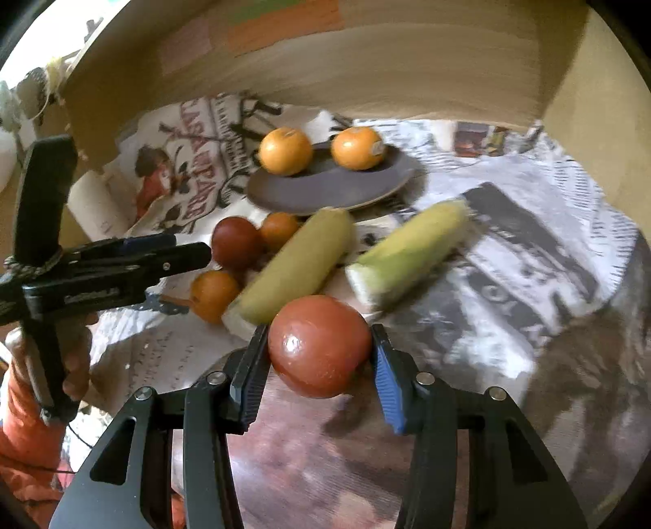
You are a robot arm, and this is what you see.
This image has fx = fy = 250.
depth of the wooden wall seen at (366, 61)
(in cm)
28.0 cm.
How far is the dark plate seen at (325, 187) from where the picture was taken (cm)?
26.8 cm.
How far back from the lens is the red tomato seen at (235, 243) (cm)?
18.9 cm.
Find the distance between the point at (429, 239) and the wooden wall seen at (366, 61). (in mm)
325 mm.
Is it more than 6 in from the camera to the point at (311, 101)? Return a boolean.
True
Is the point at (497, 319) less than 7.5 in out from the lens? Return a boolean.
True
